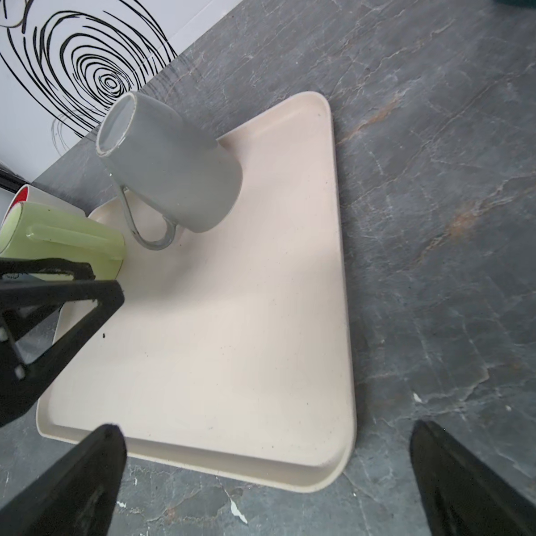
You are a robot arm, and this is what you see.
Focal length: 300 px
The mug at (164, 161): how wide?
91 mm
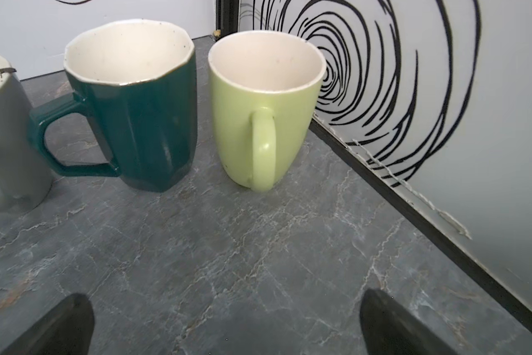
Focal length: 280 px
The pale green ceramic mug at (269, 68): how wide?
71 mm
